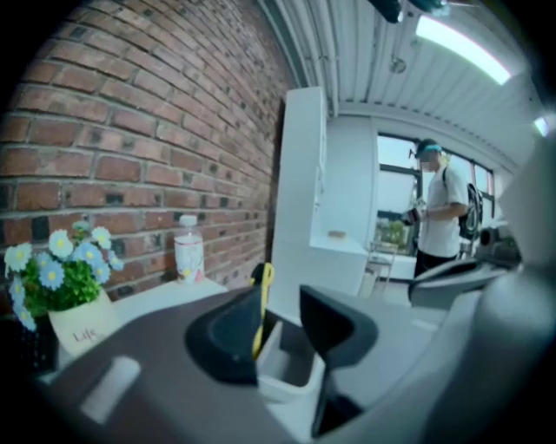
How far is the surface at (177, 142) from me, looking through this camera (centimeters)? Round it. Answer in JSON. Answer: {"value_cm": 27}
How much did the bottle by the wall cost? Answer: The photo doesn't show what the bottle cost, so I can't tell.
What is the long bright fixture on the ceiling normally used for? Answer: Lighting the room.
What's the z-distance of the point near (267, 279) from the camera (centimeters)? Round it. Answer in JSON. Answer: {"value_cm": 16}
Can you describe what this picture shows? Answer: A fisheye view from a gripper shows its dark jaws over a table in a room with a brick wall, potted flowers, a bottle and a person standing by the windows.
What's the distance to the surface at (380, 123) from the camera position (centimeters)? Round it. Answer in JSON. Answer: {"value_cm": 151}
